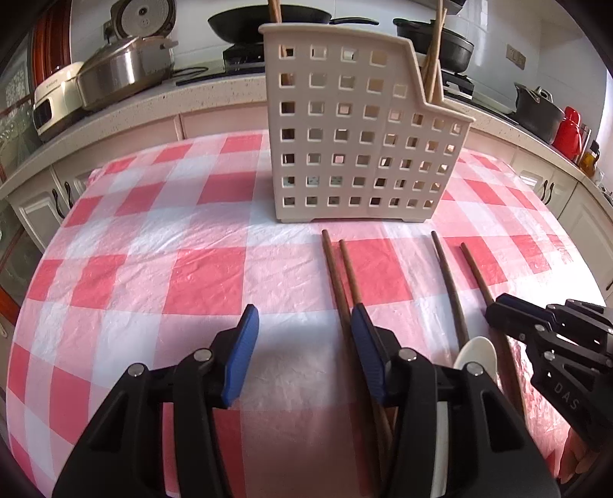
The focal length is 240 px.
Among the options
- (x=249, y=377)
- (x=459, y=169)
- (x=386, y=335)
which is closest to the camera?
(x=386, y=335)

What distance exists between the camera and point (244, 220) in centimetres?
19.6

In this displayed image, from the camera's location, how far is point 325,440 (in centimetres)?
9.1

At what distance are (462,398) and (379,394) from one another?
0.097 ft

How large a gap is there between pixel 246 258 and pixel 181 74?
80.7 cm

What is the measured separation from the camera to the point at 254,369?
11.6cm

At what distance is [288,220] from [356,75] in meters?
0.122

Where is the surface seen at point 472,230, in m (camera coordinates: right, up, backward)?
(0.173, 0.022, -0.200)

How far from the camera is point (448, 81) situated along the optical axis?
0.431 metres

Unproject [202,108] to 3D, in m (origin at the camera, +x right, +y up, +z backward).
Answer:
(-0.154, 0.214, -0.281)

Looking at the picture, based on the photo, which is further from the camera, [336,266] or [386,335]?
[336,266]

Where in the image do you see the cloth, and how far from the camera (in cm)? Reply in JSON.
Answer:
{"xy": [153, 268], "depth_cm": 15.8}

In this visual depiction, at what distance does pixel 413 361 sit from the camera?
0.069 metres

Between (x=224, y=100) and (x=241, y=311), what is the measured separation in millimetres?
301

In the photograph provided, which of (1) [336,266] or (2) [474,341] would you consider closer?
(2) [474,341]

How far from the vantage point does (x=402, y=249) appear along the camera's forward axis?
17.8cm

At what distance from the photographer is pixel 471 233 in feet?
0.645

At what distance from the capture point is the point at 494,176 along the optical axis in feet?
0.995
